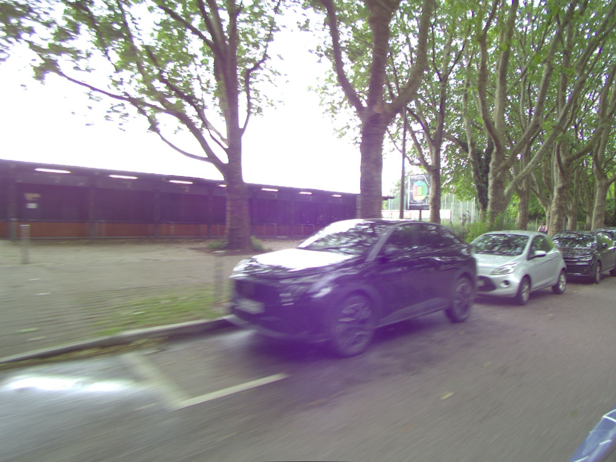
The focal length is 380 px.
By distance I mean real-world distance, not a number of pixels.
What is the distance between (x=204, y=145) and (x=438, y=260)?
11954 mm

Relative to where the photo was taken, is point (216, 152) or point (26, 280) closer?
point (26, 280)

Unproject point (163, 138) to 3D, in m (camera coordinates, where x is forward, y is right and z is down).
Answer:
(13.79, -5.22, -3.21)

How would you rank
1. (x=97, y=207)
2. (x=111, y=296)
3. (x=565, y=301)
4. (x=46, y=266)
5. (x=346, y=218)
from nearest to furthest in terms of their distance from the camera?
(x=346, y=218)
(x=111, y=296)
(x=565, y=301)
(x=46, y=266)
(x=97, y=207)

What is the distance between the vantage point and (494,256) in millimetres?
8160

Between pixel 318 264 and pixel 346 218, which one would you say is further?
pixel 346 218

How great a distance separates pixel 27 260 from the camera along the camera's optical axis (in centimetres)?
997

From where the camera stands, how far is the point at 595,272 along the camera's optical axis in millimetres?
10934

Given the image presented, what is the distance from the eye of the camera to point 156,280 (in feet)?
26.9

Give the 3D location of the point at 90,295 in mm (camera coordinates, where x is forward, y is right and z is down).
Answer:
(6769, -3838, 1104)

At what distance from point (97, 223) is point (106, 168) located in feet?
8.04

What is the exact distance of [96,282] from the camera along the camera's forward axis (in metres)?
7.82

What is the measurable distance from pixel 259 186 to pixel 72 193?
980cm

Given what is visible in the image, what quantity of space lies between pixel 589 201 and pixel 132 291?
57.0 metres

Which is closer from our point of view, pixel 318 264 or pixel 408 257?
pixel 318 264

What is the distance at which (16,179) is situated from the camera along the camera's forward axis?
53.2 feet

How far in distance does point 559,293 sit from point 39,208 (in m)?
20.7

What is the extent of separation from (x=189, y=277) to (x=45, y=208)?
44.8 feet

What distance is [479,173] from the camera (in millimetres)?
27701

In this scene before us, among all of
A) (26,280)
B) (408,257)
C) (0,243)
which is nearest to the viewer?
(408,257)

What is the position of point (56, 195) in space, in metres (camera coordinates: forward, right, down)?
(18.40, -12.11, -1.63)

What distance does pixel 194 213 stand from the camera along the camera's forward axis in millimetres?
22786

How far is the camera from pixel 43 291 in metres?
6.80
